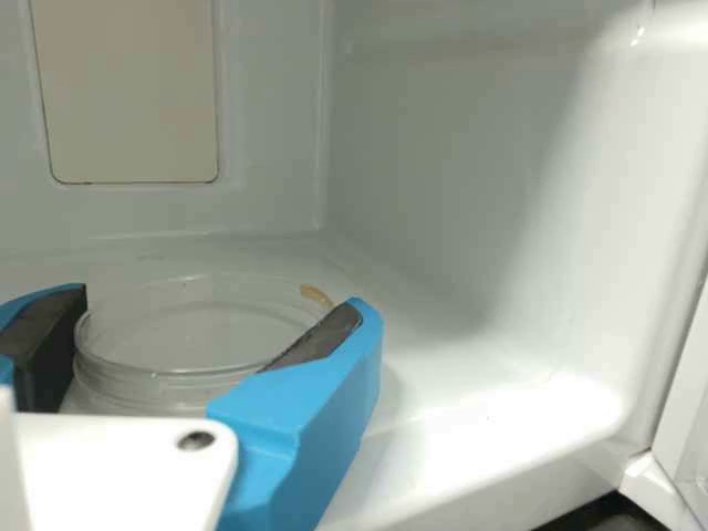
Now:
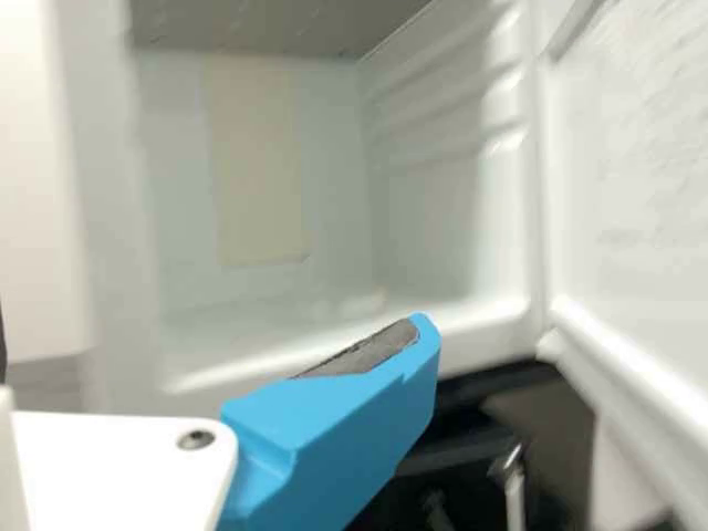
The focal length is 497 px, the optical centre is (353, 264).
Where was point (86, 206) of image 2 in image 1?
out of view
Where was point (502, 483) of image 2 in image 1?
out of view
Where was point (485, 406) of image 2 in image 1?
out of view
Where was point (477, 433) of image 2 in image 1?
out of view
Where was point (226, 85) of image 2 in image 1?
out of view
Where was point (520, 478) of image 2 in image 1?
out of view
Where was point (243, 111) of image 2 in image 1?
out of view
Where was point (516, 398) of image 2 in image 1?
out of view
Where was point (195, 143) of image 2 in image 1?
out of view
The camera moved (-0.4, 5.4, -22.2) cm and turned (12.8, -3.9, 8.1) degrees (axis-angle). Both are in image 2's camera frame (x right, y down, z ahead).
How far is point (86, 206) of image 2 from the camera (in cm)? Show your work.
Same point in image 1: out of view, so can't triangulate
Estimated depth ≈ 26.9 cm
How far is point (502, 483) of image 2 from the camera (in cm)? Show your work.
Same point in image 1: out of view, so can't triangulate
Estimated depth ≈ 32.8 cm
